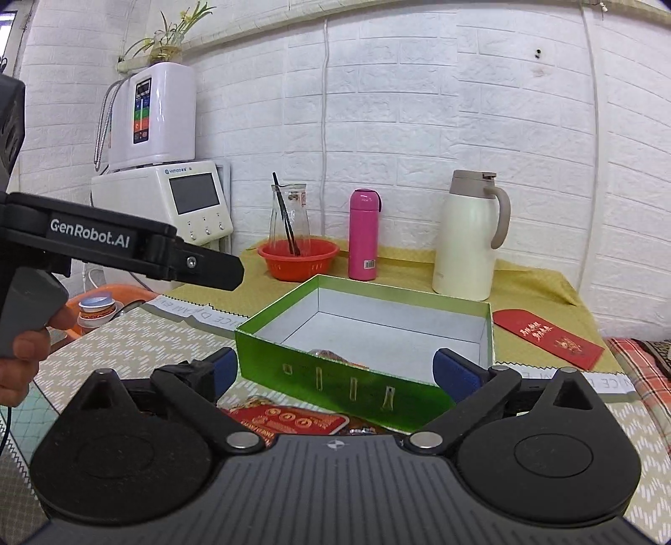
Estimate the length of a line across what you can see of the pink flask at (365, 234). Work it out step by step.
Physical size ≈ 6.1 cm
Edge pixels: (349, 234), (378, 235)
Apparent size = √((378 - 349)² + (235 - 234)²) = 29 px
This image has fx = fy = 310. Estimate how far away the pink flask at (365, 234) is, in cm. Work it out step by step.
Depth = focal length · physical size / apparent size = 310 · 6.1 / 29 = 65.2 cm
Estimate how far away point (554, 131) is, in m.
0.516
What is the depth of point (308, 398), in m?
0.315
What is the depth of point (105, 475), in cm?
3.5
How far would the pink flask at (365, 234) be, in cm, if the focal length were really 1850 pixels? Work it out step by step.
Depth = focal length · physical size / apparent size = 1850 · 6.1 / 29 = 389.1 cm
